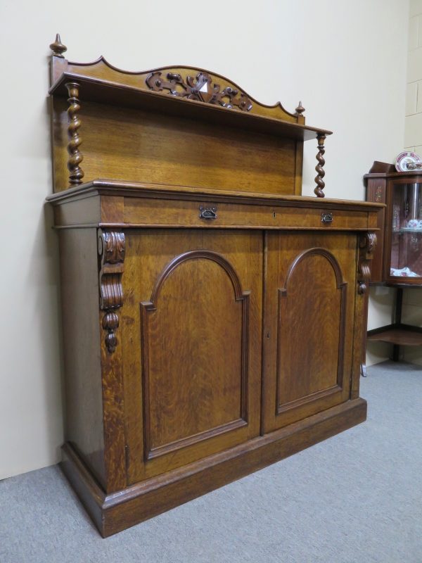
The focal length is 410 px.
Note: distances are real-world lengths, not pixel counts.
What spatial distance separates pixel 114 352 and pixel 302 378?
3.03 feet

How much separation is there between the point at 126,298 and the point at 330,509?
1047 millimetres

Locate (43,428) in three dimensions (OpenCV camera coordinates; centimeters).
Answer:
(-70, 61, 170)

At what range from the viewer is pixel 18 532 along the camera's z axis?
1337 millimetres

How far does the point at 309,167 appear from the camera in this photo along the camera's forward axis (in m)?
2.45

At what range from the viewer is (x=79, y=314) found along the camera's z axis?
1474 mm

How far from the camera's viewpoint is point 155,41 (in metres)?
1.81

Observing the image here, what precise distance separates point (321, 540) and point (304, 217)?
1.17 m

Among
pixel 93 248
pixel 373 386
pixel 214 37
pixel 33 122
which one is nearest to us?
pixel 93 248

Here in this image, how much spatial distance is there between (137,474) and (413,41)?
3236 mm

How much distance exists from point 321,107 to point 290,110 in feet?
0.92

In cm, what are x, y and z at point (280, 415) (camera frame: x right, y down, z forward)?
(30, 58, 177)

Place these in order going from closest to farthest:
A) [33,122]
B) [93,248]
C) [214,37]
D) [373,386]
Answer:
[93,248]
[33,122]
[214,37]
[373,386]

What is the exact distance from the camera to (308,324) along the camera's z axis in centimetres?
184

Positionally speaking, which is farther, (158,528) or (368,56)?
(368,56)

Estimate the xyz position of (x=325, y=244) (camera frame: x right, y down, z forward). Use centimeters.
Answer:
(52, -17, 186)

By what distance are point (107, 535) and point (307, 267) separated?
4.14 feet

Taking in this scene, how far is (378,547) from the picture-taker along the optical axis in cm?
129

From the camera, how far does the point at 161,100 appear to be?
5.33 ft

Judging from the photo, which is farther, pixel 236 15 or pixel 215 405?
pixel 236 15

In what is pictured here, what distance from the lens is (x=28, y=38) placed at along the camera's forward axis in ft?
4.98

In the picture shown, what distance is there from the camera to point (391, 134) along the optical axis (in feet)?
9.48

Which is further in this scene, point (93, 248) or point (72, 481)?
point (72, 481)
